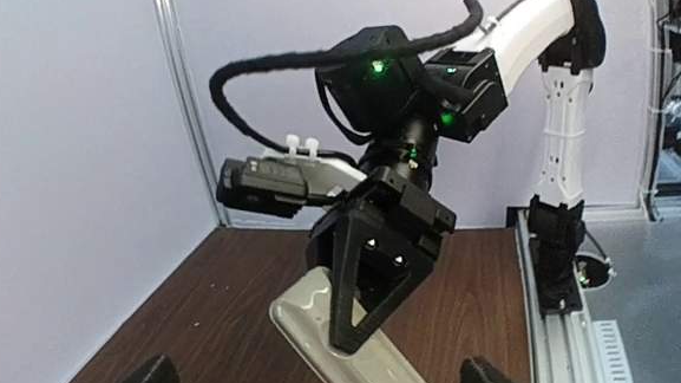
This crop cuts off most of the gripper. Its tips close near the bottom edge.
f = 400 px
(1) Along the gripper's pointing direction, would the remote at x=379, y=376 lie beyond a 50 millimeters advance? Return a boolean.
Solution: true
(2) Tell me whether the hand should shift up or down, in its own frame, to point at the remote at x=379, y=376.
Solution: down
